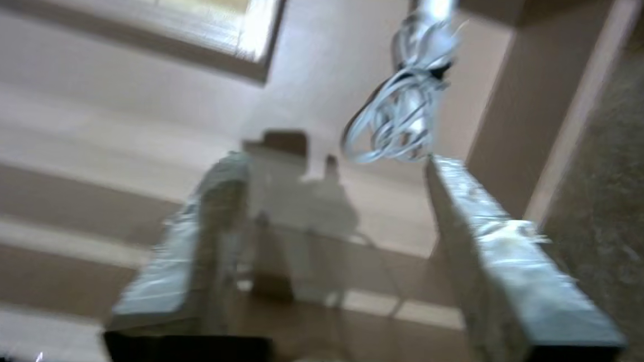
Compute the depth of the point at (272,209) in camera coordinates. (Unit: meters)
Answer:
roughly 0.394 m
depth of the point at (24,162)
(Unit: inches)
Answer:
roughly 13.6 in
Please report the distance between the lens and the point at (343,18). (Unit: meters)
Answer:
roughly 0.361 m
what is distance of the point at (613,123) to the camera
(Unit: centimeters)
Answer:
roughly 37.7 cm
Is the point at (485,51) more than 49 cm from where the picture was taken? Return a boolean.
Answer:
false
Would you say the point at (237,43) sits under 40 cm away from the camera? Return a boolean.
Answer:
true
